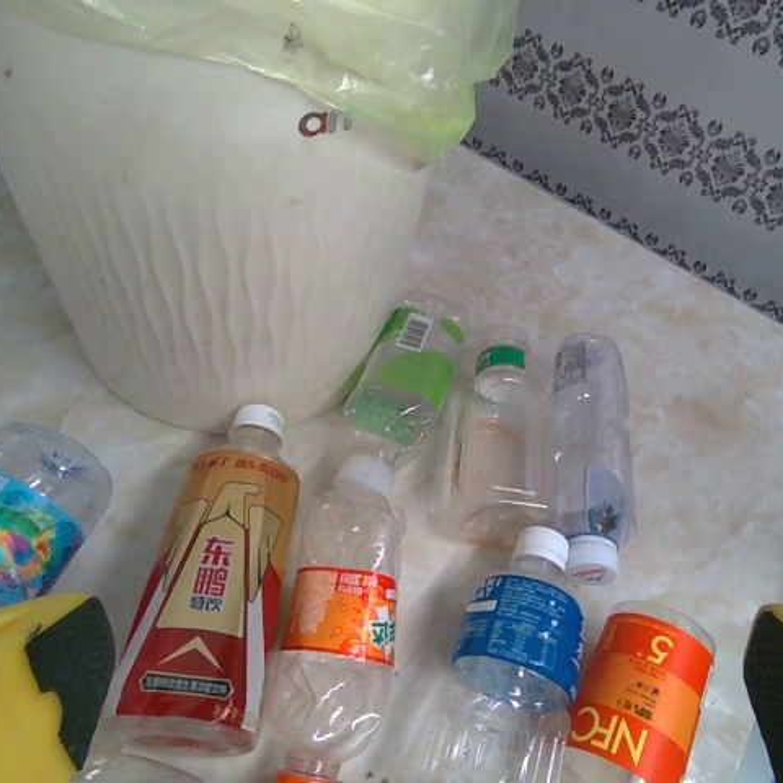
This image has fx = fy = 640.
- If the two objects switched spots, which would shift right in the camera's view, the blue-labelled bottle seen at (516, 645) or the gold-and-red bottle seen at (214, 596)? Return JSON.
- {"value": "the gold-and-red bottle"}
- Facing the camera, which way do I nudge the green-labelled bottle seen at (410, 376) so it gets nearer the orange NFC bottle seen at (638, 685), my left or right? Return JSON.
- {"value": "left"}
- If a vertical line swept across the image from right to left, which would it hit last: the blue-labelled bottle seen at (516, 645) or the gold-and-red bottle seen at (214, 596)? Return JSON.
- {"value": "the gold-and-red bottle"}
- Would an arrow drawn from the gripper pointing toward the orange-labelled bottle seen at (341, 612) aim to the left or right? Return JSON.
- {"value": "left"}
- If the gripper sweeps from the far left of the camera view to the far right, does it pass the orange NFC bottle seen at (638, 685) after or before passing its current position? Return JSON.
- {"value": "after"}
